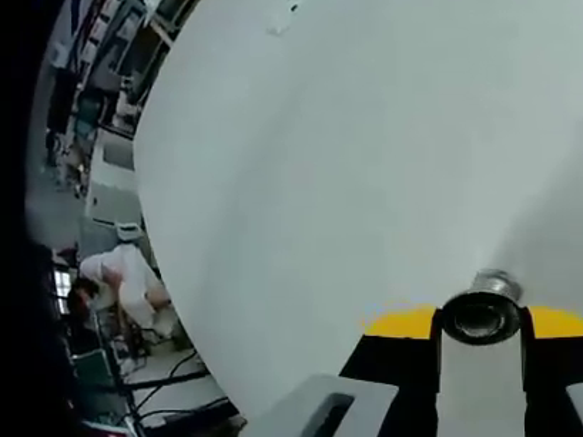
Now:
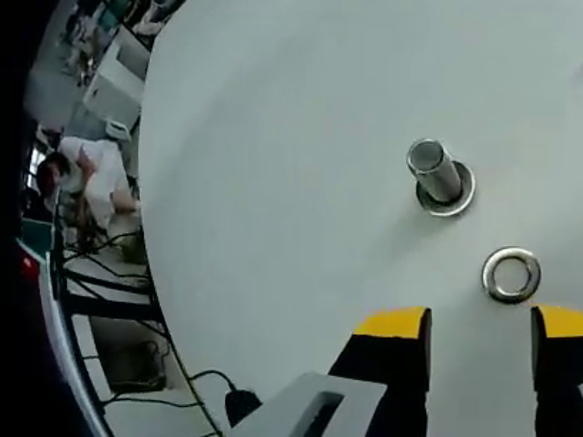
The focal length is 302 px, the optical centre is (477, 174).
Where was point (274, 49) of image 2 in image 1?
[253, 152]
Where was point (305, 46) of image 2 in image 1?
[285, 144]
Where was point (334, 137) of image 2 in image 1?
[358, 252]
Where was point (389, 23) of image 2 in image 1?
[366, 97]
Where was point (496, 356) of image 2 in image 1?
hidden
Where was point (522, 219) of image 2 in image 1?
[573, 296]
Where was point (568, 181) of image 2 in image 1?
out of view
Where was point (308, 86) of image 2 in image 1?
[307, 195]
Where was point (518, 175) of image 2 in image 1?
[560, 254]
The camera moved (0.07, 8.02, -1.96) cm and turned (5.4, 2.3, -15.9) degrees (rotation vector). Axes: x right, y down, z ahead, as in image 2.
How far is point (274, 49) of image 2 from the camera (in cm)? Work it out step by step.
Match in image 1: (253, 152)
Lens distortion: too large to triangulate
Estimated depth ≈ 27.0 cm
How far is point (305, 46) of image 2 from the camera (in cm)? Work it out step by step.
Match in image 1: (285, 144)
Lens distortion: too large to triangulate
Estimated depth ≈ 26.3 cm
